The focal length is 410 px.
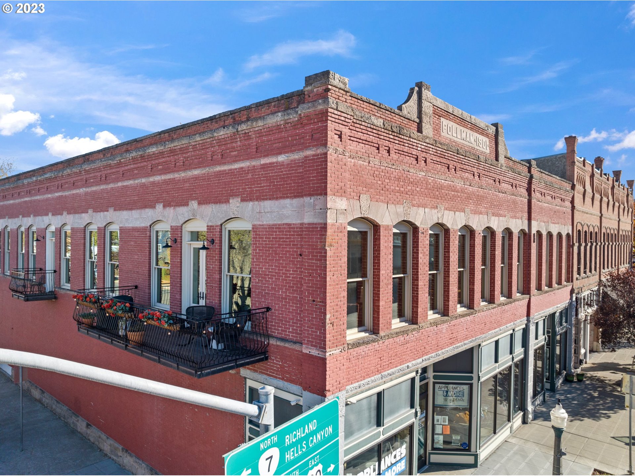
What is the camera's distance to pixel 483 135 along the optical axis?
42.8 ft

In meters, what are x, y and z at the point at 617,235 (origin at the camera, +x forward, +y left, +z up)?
(30.72, -22.53, 0.16)

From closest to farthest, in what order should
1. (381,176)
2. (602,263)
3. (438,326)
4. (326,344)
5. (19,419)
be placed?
1. (326,344)
2. (381,176)
3. (438,326)
4. (19,419)
5. (602,263)

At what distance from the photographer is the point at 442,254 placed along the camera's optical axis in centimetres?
1120

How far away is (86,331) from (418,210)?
31.3ft

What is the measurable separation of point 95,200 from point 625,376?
1736cm

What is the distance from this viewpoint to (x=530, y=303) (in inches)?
616

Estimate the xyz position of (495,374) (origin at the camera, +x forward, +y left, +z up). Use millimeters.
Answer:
(13578, -5914, -4533)

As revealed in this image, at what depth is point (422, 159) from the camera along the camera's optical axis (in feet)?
33.0

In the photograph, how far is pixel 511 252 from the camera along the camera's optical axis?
571 inches

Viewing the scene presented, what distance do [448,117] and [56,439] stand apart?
16.7 metres

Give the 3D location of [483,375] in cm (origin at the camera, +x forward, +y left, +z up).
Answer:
(1269, -514, -427)

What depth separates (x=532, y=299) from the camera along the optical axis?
51.6ft

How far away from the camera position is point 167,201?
11133 mm

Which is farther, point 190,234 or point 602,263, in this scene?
point 602,263

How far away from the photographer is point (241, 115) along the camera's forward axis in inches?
360

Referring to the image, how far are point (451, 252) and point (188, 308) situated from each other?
6.98m

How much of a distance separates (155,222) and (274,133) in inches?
206

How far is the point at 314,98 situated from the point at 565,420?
30.9 ft

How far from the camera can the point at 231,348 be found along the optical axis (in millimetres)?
8625

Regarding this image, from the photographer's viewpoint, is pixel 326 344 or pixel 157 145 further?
pixel 157 145

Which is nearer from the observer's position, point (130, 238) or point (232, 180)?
point (232, 180)

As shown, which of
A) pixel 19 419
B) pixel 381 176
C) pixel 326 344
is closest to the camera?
pixel 326 344
